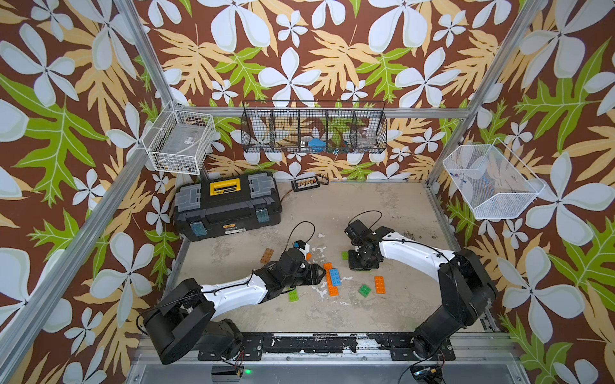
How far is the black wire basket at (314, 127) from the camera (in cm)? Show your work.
True size ≈ 21.2 cm
Edges: (314, 101), (314, 153)
Size in the image = 153 - 101 = 52 px
Focal length ≈ 230 px
Distance = focal length · true size / size in the image = 230 · 21.2 / 52 = 93.8 cm
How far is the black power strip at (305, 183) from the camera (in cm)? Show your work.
True size ≈ 14.3 cm
Edges: (292, 186), (318, 180)
Size in the image = √((318 - 292)² + (186 - 180)²) = 27 px
Distance = focal length · true size / size in the image = 230 · 14.3 / 27 = 121.8 cm
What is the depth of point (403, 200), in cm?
116.2
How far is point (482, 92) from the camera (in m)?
0.881
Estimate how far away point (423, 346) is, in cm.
65.7
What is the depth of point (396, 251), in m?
0.594
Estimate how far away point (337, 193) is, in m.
1.190
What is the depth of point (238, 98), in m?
0.918
